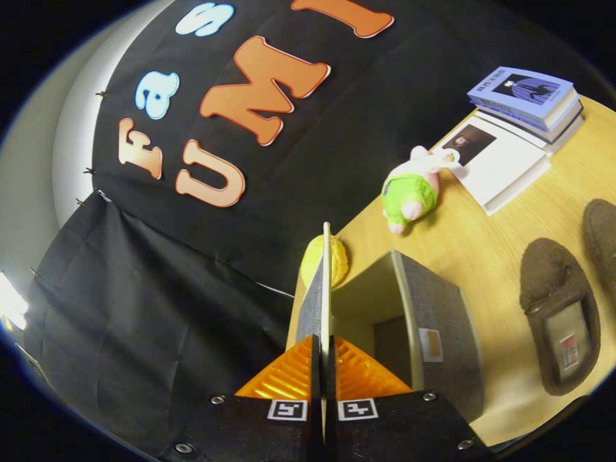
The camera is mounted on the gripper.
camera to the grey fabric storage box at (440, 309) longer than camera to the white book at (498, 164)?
Nope.

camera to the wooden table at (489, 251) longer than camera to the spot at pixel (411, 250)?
Nope.

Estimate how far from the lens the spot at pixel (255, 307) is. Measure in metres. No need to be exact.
Depth: 1.09 m.

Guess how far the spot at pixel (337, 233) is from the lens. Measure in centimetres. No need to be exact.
It's roughly 94 cm from the lens.

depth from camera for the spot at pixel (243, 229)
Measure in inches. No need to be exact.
Around 40 in.

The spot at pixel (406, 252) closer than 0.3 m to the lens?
Nope.

